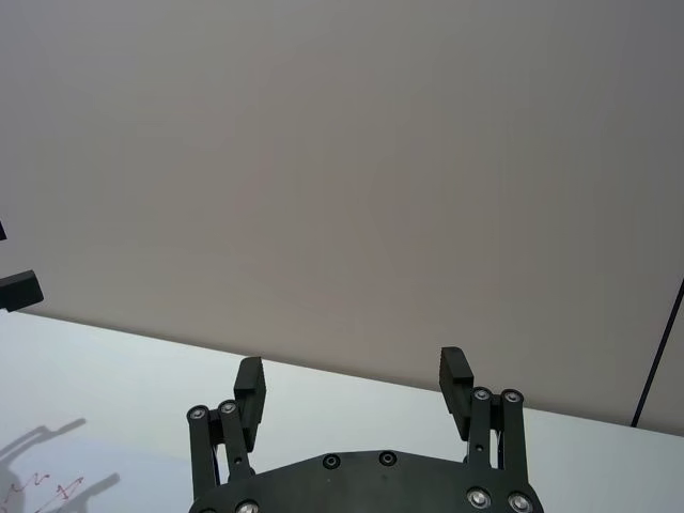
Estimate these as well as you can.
camera-to-surface at (30,41) distance: 15.3 inches
distance camera to the surface at (30,332): 19.8 inches
viewer distance to the surface at (57,419): 15.3 inches
the surface at (270,40) distance from viewpoint: 13.2 inches
the surface at (468,202) distance to camera: 13.8 inches
